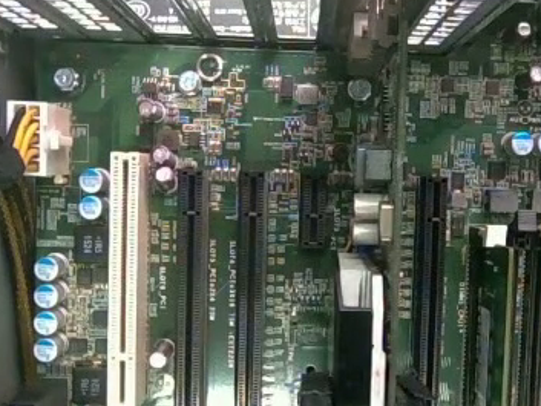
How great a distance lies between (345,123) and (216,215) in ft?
0.180

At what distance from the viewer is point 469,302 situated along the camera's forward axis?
0.208 meters

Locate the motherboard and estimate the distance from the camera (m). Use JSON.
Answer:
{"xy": [241, 106], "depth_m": 0.210}

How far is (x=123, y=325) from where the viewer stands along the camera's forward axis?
203mm

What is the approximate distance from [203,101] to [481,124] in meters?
0.098

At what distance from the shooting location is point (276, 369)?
0.696ft

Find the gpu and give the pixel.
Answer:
(356, 353)

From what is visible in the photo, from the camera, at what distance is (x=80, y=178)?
0.208m

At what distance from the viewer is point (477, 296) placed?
0.207 metres

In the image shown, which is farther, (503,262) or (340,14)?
(503,262)

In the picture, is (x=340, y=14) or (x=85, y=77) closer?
(x=340, y=14)

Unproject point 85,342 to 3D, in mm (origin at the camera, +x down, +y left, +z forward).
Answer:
(48, 63, 213)

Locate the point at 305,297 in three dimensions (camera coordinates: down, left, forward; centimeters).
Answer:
(3.3, -1.3, 21.1)

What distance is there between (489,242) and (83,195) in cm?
13.6

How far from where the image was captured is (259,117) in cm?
21.0

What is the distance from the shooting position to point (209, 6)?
170 millimetres

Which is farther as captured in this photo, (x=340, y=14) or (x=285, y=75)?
(x=285, y=75)

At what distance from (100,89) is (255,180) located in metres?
0.061

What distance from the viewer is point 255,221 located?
21.0 cm
